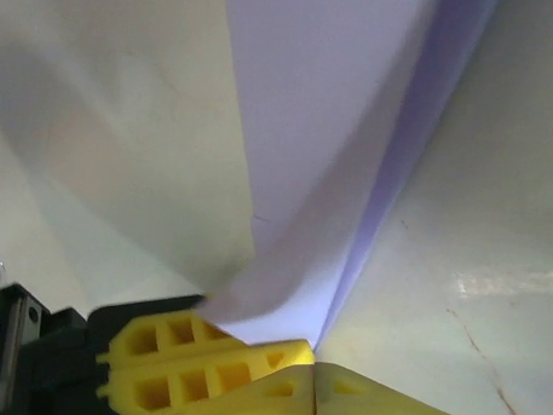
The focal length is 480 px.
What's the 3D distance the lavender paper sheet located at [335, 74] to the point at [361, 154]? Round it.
approx. 0.02 m
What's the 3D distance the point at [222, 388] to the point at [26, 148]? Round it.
approx. 0.22 m
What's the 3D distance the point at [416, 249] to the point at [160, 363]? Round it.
approx. 0.08 m
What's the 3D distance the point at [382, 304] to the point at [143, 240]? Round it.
approx. 0.13 m
